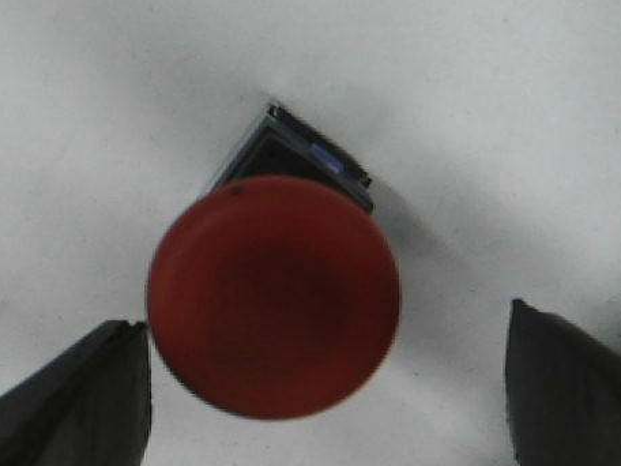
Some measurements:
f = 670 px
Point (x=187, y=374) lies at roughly 102 millimetres from the camera.
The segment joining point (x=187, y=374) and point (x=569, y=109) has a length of 122 millimetres.
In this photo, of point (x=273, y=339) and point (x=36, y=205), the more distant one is point (x=36, y=205).
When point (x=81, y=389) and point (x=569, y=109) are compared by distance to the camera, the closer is point (x=81, y=389).
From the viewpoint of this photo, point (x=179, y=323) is 99 millimetres away.
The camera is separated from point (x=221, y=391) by 103 millimetres.
